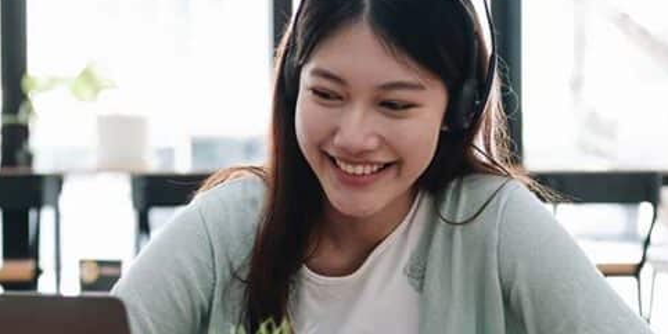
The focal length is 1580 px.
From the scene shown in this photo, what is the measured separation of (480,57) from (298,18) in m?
0.20

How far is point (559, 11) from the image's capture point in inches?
243

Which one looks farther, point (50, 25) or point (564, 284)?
point (50, 25)

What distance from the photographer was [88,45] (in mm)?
5879

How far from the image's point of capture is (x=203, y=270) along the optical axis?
179 cm

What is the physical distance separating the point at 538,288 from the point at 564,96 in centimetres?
449

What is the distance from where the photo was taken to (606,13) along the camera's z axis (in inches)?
242

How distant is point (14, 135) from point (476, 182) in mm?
4179

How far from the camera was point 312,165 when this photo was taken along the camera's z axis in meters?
1.72

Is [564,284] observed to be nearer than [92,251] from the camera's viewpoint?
Yes

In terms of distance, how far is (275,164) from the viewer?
5.96 ft

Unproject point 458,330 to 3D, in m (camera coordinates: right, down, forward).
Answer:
(0.14, 0.18, 1.76)

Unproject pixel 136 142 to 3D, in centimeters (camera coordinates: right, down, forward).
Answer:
(-69, -9, 550)

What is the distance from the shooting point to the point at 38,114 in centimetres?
567

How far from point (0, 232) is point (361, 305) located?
4.15m

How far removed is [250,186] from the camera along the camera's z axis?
187cm

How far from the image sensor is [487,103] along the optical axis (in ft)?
5.82

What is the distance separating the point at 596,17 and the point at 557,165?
23.5 inches

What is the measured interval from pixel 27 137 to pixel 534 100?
6.40ft

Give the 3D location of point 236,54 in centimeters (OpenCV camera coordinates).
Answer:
(-37, -43, 602)

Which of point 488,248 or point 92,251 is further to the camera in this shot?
point 92,251
